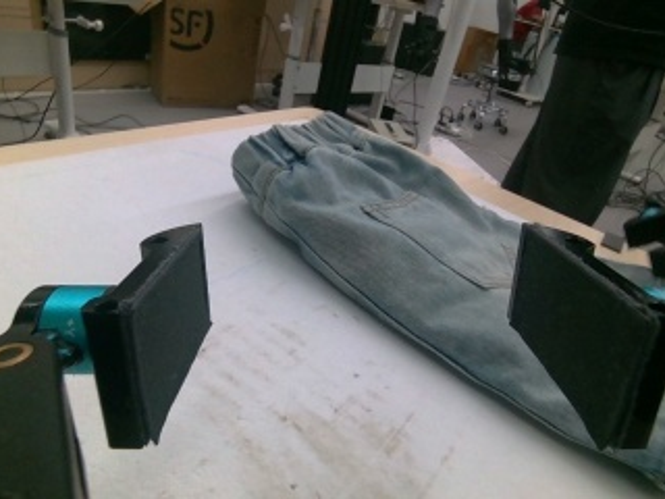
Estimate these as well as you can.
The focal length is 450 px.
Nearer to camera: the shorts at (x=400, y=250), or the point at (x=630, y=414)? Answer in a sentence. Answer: The point at (x=630, y=414) is closest.
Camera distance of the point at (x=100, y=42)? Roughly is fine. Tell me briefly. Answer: Roughly 2281 mm.
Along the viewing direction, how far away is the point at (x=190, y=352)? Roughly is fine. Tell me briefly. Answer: Around 92 mm.
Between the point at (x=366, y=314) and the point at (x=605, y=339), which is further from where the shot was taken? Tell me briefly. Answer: The point at (x=366, y=314), by depth.
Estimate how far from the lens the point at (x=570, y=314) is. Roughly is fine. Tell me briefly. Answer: About 87 mm from the camera.
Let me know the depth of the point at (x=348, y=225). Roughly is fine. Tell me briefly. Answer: About 287 mm.
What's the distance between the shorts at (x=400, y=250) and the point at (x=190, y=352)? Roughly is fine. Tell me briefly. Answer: Around 203 mm.
